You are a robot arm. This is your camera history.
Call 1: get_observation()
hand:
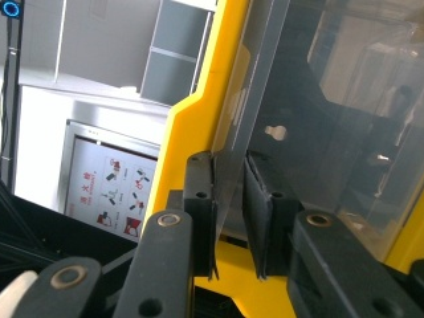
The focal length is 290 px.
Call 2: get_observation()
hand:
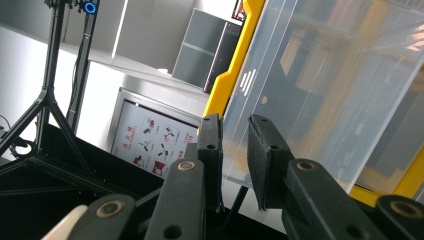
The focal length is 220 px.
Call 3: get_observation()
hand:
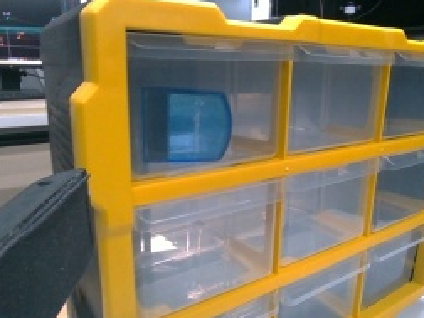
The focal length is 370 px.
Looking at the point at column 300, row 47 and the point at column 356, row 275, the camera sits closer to the point at column 300, row 47.
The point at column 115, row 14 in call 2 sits 2.0 meters from the camera.
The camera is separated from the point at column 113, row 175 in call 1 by 1.5 meters.
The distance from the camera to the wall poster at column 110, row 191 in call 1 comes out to 1.5 meters.
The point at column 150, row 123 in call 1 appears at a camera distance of 1.4 meters.
